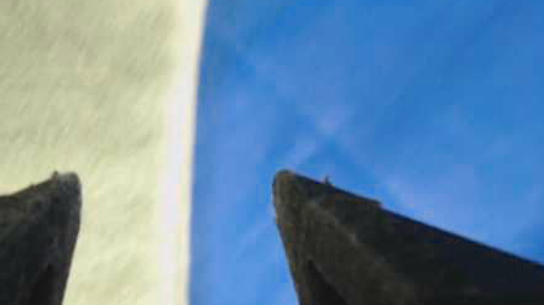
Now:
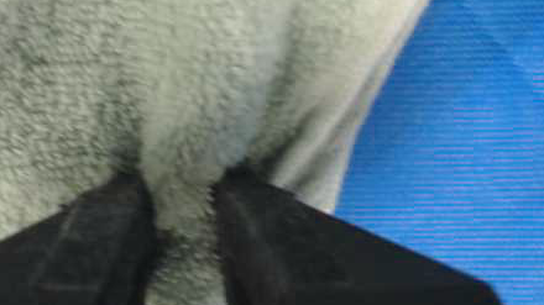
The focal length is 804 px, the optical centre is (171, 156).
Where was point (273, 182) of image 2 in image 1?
moved
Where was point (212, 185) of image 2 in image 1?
moved
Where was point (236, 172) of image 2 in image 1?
moved
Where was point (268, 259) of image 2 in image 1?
on the gripper
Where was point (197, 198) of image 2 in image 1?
moved
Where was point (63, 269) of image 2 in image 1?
on the gripper
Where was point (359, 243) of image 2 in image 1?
on the gripper
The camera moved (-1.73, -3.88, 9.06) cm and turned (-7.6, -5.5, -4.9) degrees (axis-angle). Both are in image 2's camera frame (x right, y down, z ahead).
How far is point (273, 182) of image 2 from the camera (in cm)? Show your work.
Same point in image 1: it moved, so can't triangulate
Depth by eye ≈ 14.4 cm
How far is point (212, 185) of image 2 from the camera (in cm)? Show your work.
Same point in image 1: it moved, so can't triangulate
Depth by eye ≈ 14.3 cm
